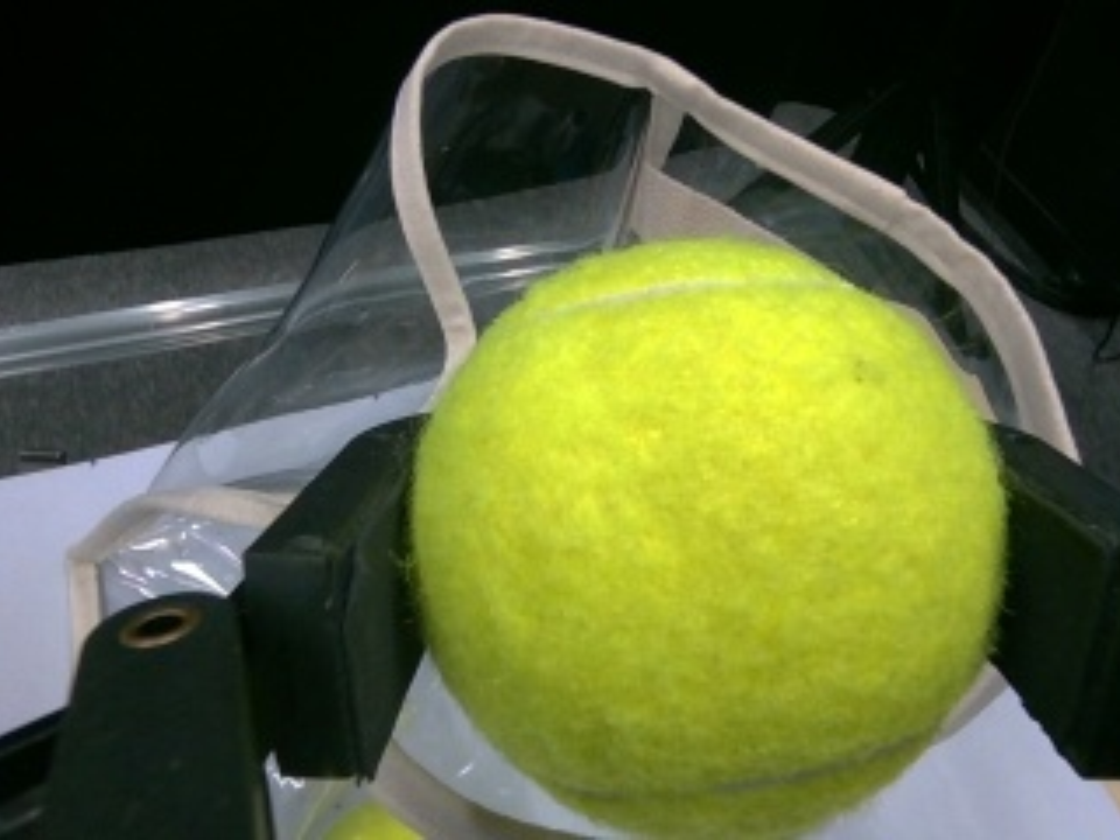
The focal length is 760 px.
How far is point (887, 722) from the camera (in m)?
0.07
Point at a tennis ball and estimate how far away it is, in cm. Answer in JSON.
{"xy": [705, 495], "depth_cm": 6.6}
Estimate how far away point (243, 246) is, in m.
1.28
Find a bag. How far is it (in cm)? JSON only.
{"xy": [617, 138], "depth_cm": 23.2}
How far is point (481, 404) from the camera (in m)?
0.07
